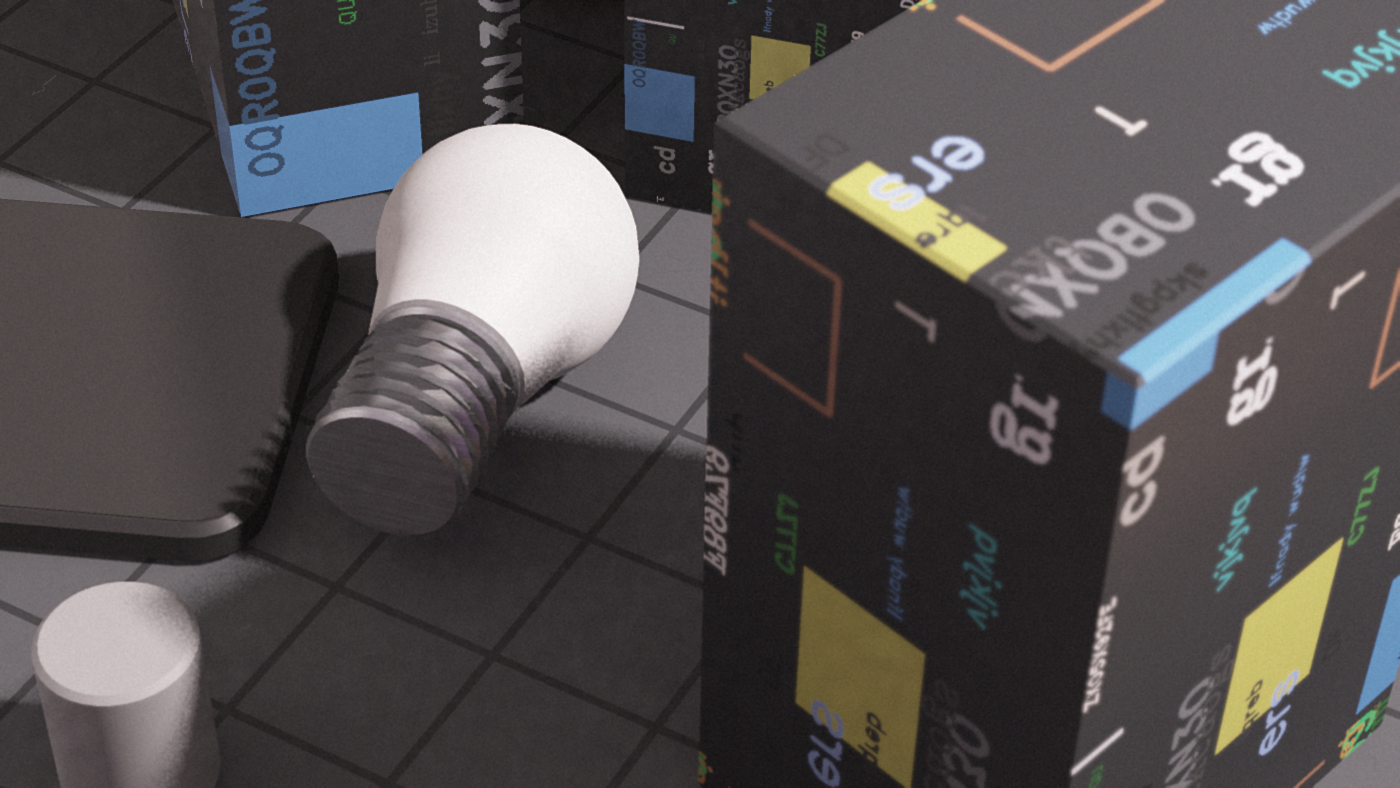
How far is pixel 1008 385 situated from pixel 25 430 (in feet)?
0.64

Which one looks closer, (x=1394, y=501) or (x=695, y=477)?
(x=1394, y=501)

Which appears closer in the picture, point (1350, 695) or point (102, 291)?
point (1350, 695)

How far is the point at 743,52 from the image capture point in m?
0.46

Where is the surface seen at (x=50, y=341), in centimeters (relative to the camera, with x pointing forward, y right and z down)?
(44.4, -10.6, -0.9)

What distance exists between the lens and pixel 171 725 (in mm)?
369

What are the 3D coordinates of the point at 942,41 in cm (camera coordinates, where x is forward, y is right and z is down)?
(31.9, 2.8, -4.1)

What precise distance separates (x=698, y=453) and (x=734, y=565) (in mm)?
88

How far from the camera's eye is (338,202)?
48.4cm

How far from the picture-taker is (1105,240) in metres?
0.29

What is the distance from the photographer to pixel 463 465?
405 mm

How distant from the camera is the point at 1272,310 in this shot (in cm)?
29.1

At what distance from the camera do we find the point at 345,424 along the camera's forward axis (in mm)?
398

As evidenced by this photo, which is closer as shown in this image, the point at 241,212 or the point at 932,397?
the point at 932,397

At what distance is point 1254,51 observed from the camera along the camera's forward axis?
1.044ft

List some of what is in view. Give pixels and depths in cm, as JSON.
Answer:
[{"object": "bulb", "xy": [471, 318], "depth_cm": 41.3}]

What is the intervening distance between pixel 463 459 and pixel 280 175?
9.5cm

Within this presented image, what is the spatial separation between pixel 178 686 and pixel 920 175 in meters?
0.13
